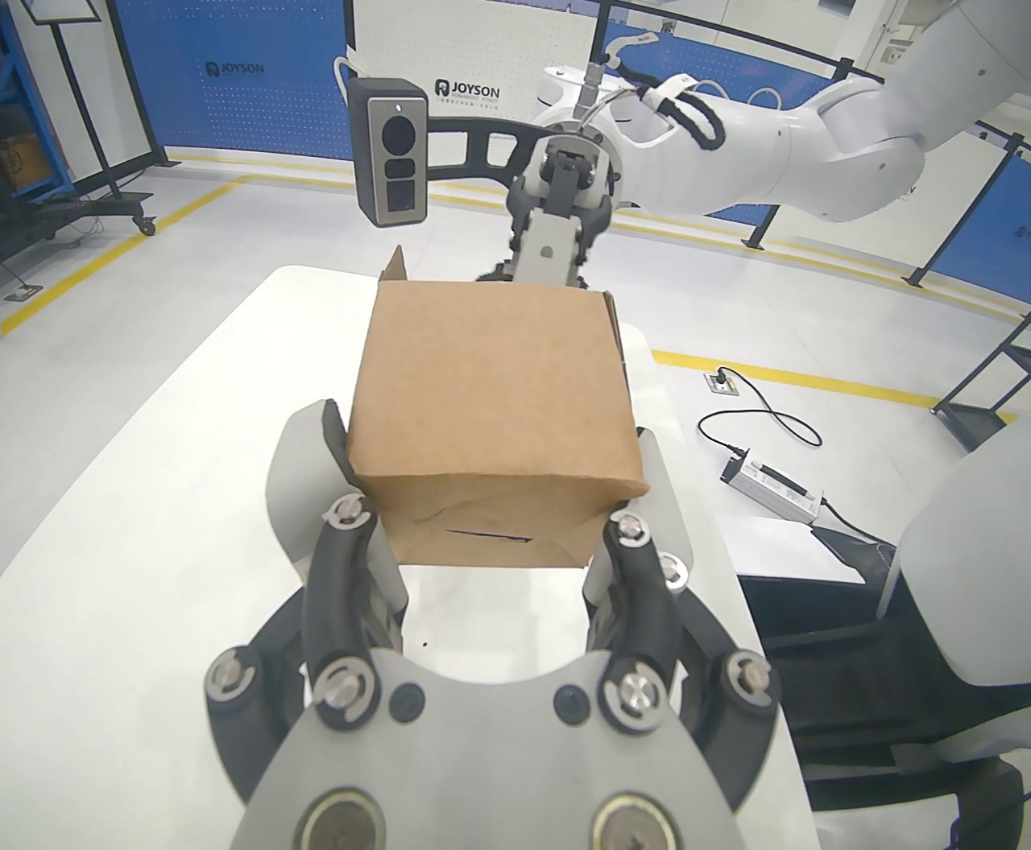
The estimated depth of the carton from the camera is 11.0 centimeters.
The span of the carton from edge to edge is 7.7 centimeters.
